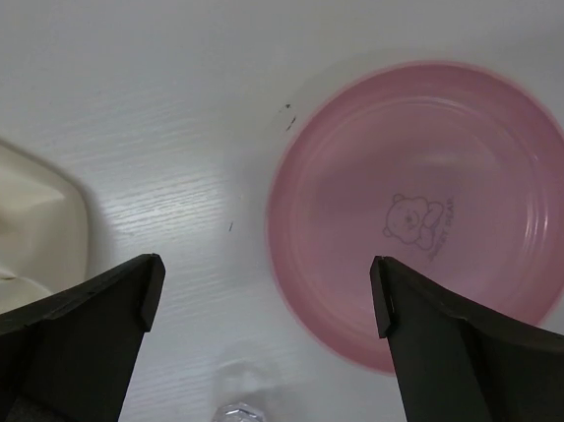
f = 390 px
range to pixel <356, 78> - 25.2 centimeters
camera-to-pixel <196, 51> distance - 24.7 centimeters
distance camera to pixel <420, 0> - 24.7 centimeters
pixel <87, 150> distance from viewpoint - 25.5 centimeters
pixel <89, 256> depth from viewpoint - 26.2 centimeters
pixel <356, 78> / pixel <158, 106> distance - 13.0 centimeters
est. distance pixel <89, 256> to pixel <302, 14> - 21.5 centimeters
